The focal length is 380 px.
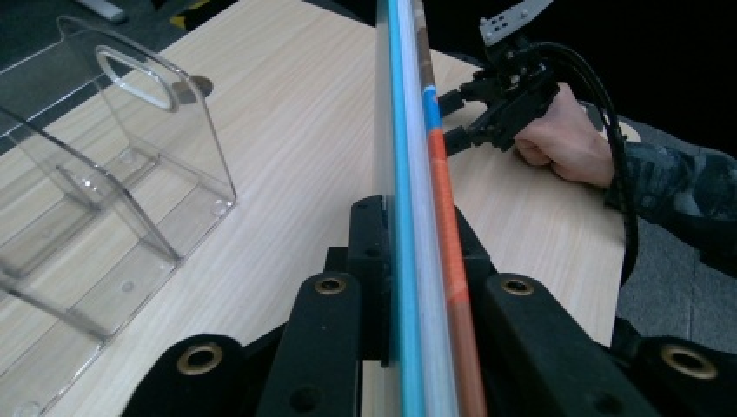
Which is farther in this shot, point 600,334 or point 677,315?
point 677,315

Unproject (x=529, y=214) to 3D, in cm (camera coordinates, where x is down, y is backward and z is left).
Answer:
(0.6, -39.9, -17.1)

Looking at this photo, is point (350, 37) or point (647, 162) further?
point (350, 37)

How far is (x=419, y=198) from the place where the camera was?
78 millimetres

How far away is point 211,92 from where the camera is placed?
460 millimetres

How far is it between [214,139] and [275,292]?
0.138 metres

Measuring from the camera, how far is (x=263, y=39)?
1.735 feet

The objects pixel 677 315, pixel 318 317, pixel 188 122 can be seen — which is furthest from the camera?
pixel 677 315

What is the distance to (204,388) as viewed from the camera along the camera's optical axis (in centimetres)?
5.5

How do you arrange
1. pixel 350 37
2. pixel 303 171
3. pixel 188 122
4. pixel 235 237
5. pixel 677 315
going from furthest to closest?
pixel 677 315 > pixel 350 37 > pixel 303 171 > pixel 235 237 > pixel 188 122

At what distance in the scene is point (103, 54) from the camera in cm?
29.7

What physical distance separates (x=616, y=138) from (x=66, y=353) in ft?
1.680

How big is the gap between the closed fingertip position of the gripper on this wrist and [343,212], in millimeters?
266

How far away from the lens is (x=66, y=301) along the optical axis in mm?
310

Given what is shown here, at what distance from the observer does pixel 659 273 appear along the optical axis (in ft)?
3.706

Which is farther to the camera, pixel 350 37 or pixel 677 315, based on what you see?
pixel 677 315

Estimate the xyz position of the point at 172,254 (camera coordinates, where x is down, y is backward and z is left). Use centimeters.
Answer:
(3.9, -31.9, 16.6)

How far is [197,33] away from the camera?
20.74 inches

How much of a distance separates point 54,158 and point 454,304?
1.112 feet

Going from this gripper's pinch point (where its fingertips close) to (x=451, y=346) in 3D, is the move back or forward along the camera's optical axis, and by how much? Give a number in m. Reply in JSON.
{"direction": "back", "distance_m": 0.051}

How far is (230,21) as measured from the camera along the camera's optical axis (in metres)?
0.548

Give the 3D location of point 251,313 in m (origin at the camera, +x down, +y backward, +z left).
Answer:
(0.088, -0.316, 0.098)

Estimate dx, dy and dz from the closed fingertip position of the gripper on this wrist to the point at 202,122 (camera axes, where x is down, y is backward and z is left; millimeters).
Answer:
(-75, -180, 139)

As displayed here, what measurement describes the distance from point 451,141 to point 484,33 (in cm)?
10.2

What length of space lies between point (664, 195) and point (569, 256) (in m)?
0.113

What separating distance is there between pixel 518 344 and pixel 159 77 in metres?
0.307

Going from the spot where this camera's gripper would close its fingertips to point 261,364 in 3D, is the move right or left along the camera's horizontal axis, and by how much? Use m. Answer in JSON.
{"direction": "left", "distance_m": 0.028}
